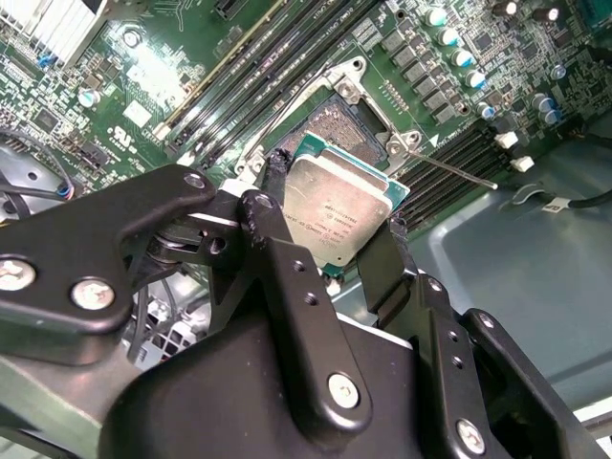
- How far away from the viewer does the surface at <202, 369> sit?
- approx. 63 mm
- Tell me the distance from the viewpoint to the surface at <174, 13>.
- approx. 198 mm
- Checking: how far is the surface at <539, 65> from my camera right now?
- approx. 208 mm
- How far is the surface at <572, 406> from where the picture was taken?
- approx. 144 mm
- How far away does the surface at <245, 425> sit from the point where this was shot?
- approx. 58 mm
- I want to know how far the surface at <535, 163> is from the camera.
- approx. 239 mm
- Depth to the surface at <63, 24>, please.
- approx. 193 mm
